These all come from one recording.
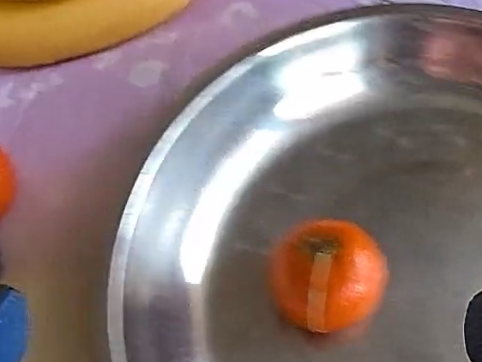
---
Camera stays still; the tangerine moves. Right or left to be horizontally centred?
Left.

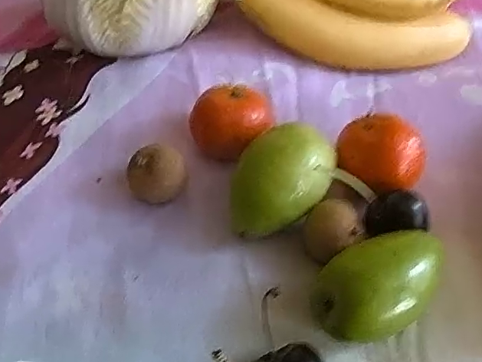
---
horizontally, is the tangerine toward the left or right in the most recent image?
Right.

